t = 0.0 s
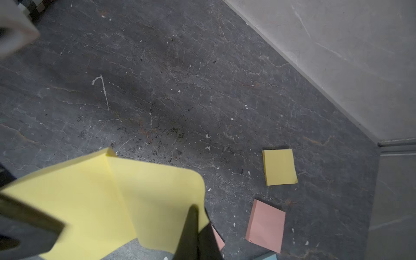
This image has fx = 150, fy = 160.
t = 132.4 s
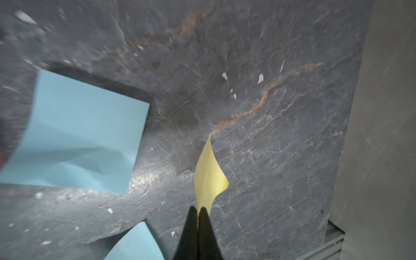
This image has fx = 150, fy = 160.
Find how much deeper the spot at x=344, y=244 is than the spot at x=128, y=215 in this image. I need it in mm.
Looks like 176 millimeters.

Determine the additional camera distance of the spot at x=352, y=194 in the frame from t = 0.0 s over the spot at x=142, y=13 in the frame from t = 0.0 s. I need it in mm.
Approximately 86 millimeters.

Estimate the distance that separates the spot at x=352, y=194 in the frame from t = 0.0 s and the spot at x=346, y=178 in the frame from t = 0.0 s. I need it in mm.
My estimate is 42 millimeters.

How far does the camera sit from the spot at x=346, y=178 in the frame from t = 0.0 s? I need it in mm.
That's 425 millimeters.

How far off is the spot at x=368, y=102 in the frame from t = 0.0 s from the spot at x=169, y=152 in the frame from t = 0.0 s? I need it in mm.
Approximately 596 millimeters.

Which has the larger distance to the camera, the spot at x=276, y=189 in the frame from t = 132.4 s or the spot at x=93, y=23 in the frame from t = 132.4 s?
The spot at x=276, y=189 in the frame from t = 132.4 s is further.

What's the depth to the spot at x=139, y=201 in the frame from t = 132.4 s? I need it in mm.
About 163 millimeters from the camera.

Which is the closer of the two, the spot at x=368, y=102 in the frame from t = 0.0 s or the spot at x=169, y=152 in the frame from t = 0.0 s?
The spot at x=169, y=152 in the frame from t = 0.0 s sits closer.

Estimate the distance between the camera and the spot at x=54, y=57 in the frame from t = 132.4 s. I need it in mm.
I'd estimate 114 millimeters.

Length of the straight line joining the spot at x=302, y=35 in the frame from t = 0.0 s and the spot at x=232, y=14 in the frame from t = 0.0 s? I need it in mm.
About 205 millimeters apart.

